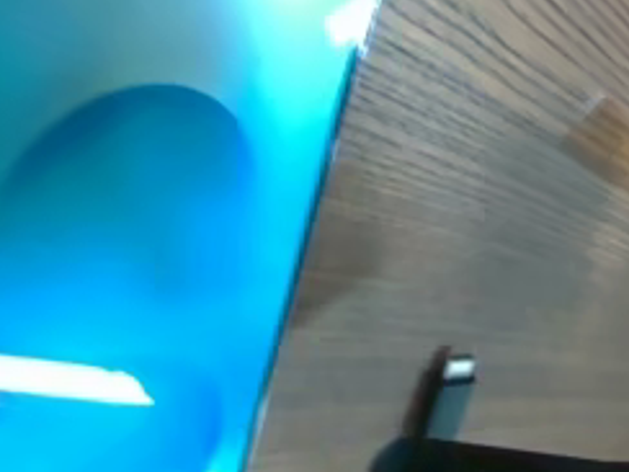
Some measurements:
Q1. Does pixel (545, 52) appear closer to the camera than pixel (372, 137) in this picture?
A1. nope

Q2. Which is more close to camera, pixel (166, 277) or pixel (465, 107)?
A2. pixel (166, 277)

Q3. Camera-to-pixel (542, 462) range?
A3. 12.8 cm

Q4. How far apart, point to point, are pixel (16, 107) and pixel (545, 52)?
A4. 11.9 cm

Q5. how far away is pixel (70, 256) from the camera in this shot
A5. 10.8 cm

Q6. Range to pixel (16, 107)?
A6. 9.3 cm

